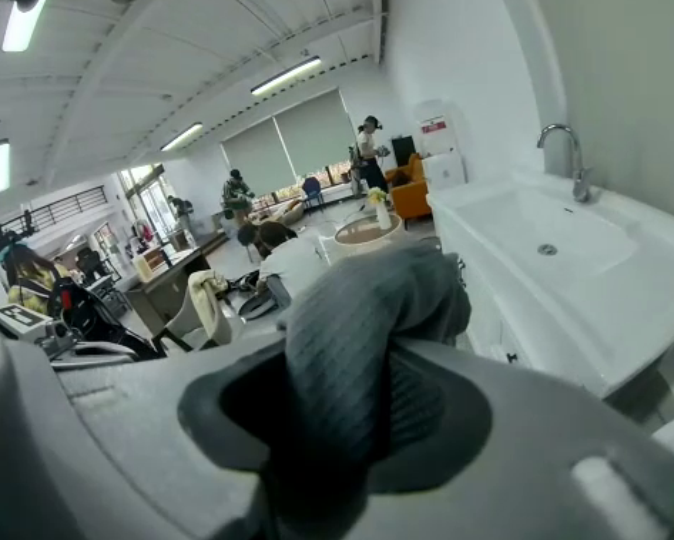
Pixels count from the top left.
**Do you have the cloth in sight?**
Yes.

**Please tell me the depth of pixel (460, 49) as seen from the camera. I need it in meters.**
0.78

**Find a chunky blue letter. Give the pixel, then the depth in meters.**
Not in frame.

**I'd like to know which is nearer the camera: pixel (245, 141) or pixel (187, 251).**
pixel (187, 251)

